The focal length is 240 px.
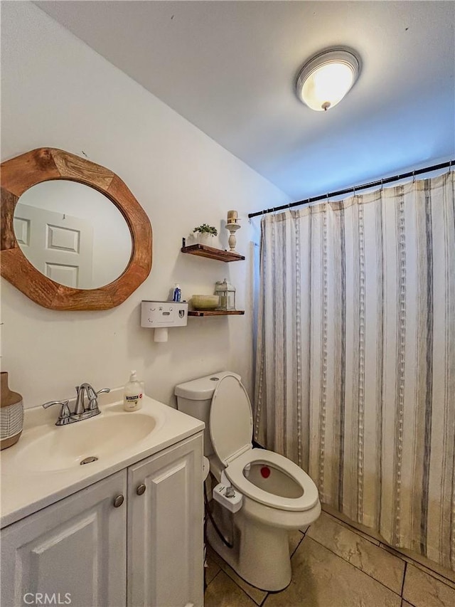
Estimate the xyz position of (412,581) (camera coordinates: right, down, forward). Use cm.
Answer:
(88, 133, 114)

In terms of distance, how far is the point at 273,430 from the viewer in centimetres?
175

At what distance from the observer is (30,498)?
1.80 feet

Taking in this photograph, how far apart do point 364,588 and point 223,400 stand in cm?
104

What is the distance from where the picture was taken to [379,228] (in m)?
1.36

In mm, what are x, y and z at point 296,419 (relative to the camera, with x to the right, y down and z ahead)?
(471, 787, 1630)

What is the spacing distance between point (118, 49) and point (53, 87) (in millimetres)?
352

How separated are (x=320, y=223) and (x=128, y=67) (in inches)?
50.7

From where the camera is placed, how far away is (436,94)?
124 cm

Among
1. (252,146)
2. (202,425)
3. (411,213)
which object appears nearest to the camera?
(202,425)

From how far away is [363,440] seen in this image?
1.38 metres

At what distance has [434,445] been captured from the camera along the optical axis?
120 centimetres

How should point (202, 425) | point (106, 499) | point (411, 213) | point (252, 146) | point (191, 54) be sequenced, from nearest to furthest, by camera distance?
point (106, 499) → point (202, 425) → point (191, 54) → point (411, 213) → point (252, 146)

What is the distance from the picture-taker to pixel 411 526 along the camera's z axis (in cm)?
127

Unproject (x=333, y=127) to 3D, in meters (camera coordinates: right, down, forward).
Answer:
(0.64, -1.07, 1.46)

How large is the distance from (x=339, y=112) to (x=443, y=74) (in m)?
0.44

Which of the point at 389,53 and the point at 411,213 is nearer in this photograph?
the point at 389,53

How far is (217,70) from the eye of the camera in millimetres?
1132

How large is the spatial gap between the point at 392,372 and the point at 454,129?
1535 mm

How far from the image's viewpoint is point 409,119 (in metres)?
1.39

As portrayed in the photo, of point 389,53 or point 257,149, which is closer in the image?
point 389,53

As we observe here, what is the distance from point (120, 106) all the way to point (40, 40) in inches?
12.2

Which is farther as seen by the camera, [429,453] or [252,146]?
[252,146]
